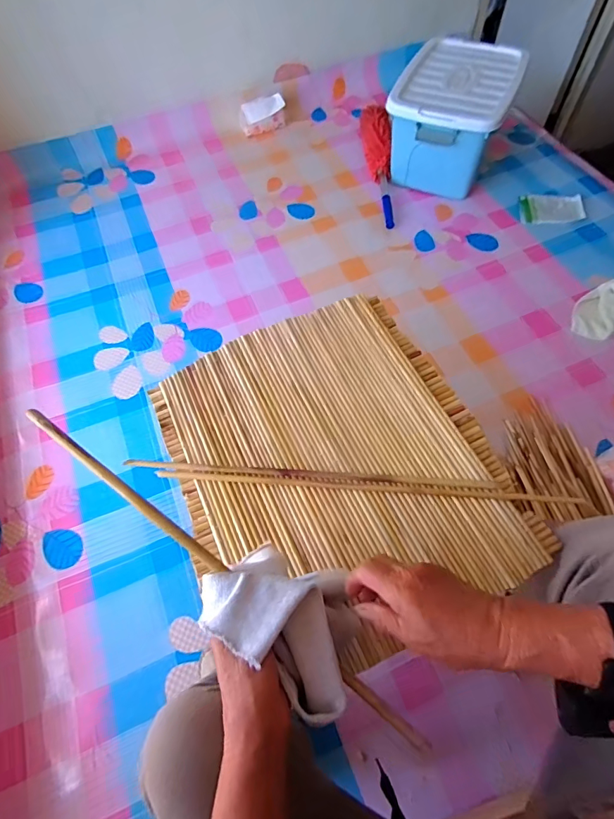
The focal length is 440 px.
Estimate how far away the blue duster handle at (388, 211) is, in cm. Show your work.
Edge pixels: (385, 194), (391, 229)
Real span ~ 10.5 cm
Apparent span = sqrt((391 - 385)**2 + (229 - 194)**2) = 36 px
Distance from the camera = focal length * real span / apparent span = 440 * 10.5 / 36 = 128.3 cm
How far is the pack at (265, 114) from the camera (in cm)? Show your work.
Edge pixels: (240, 120), (285, 106)
Real span ~ 15.9 cm
Apparent span = sqrt((285 - 240)**2 + (120 - 106)**2) = 47 px
Distance from the camera = focal length * real span / apparent span = 440 * 15.9 / 47 = 148.9 cm
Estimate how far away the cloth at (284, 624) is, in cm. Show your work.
Edge pixels: (318, 570), (317, 727)
Real span ~ 13.5 cm
Apparent span = sqrt((318 - 317)**2 + (727 - 570)**2) = 157 px
Distance from the camera = focal length * real span / apparent span = 440 * 13.5 / 157 = 37.8 cm
